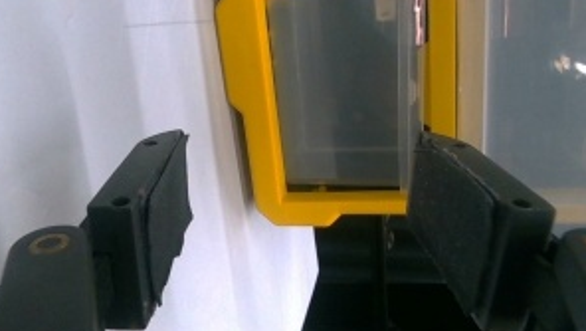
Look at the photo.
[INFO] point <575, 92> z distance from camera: 20.6 cm
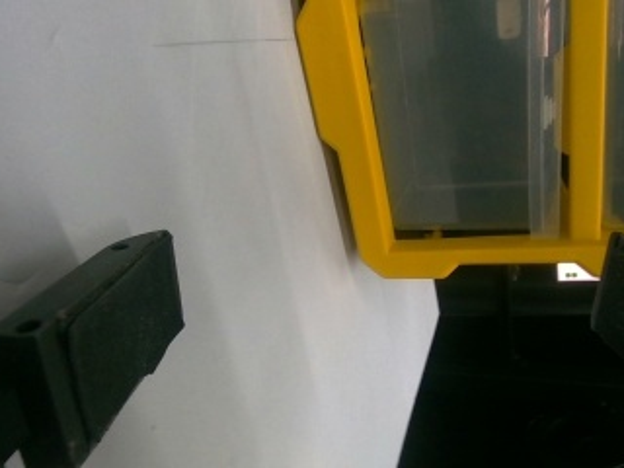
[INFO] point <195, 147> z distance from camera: 13.0 cm
